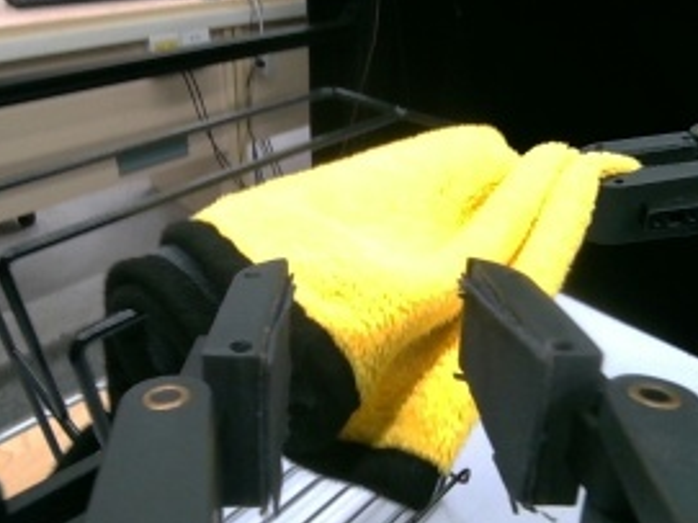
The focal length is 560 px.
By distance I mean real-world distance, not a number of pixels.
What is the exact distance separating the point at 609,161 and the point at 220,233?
0.126 m

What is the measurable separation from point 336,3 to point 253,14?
9.74 inches

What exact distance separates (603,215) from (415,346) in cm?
7.9

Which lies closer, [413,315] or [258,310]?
[258,310]

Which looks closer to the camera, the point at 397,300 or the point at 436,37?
the point at 397,300

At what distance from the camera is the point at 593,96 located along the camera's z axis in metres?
1.187

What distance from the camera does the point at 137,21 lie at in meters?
1.259

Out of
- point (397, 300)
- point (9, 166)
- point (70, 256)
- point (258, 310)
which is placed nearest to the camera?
point (258, 310)

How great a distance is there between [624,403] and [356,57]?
1.429 m

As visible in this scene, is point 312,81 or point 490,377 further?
point 312,81

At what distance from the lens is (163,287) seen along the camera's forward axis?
5.51 inches

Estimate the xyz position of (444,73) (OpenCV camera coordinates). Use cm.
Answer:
(24.0, -47.6, 143.6)

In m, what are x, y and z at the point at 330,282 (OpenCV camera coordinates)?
(-0.005, 0.006, 0.149)

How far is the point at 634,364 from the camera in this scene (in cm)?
52.0

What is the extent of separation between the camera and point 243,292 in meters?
0.091

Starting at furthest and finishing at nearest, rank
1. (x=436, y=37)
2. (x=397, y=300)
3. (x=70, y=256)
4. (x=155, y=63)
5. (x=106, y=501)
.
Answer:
(x=70, y=256) > (x=436, y=37) > (x=155, y=63) > (x=397, y=300) > (x=106, y=501)

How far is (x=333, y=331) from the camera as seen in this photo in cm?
14.2

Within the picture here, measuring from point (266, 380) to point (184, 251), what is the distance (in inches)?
3.26

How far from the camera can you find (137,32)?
1.265 metres

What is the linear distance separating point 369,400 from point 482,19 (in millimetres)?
1338

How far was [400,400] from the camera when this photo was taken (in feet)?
0.510

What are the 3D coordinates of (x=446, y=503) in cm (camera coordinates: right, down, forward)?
(6.8, 16.9, 39.0)

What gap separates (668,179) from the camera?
177 mm
